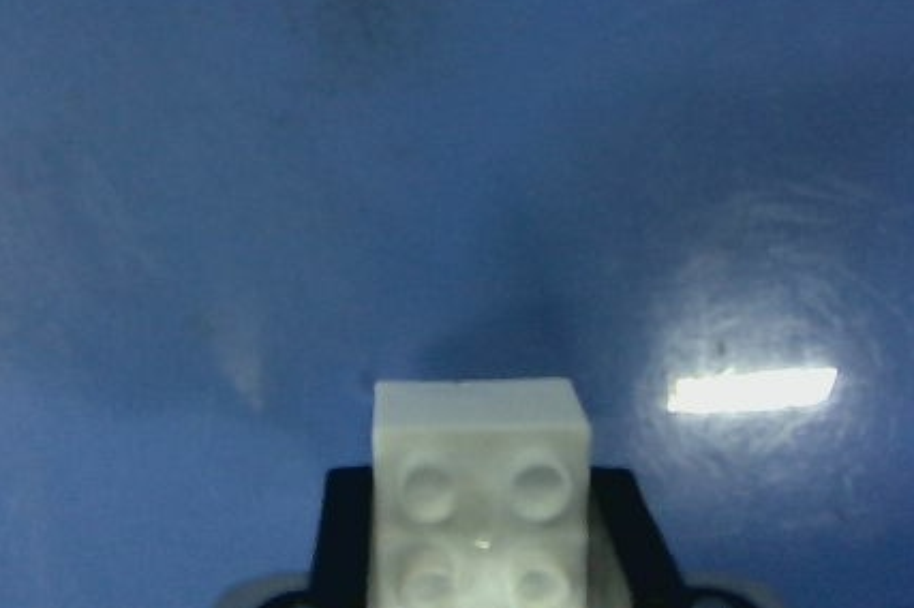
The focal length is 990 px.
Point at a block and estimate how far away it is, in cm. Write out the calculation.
Position in the image: (480, 461)
Opposite edges: (375, 503), (585, 503)
Size in the image = 585 - 375 = 210 px
Real size ≈ 3.2 cm
Depth = focal length · real size / size in the image = 990 · 3.2 / 210 = 15.1 cm
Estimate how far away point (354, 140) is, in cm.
16.8
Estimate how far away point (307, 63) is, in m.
0.167
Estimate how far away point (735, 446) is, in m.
0.175
